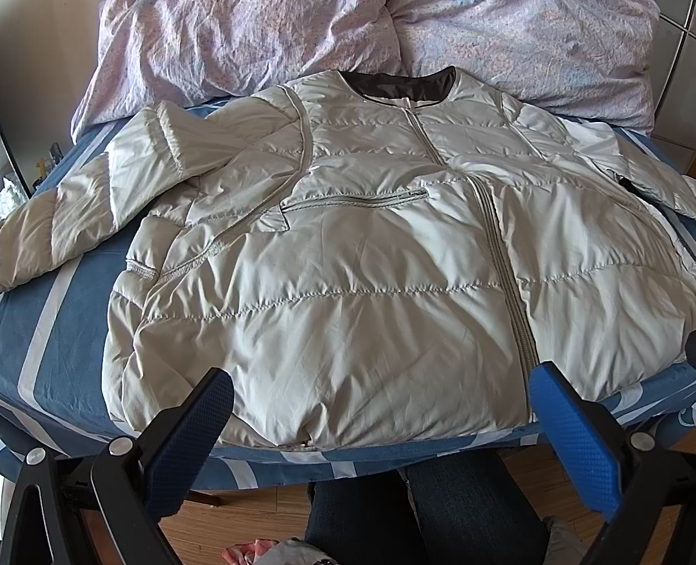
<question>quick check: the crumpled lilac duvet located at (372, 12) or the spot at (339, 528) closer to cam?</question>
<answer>spot at (339, 528)</answer>
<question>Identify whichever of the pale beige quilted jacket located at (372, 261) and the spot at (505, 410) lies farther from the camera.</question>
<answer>pale beige quilted jacket located at (372, 261)</answer>
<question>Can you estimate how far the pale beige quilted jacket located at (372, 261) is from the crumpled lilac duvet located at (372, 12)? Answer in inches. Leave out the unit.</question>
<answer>19.3</answer>
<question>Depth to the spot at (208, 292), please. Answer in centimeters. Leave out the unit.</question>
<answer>23.7</answer>
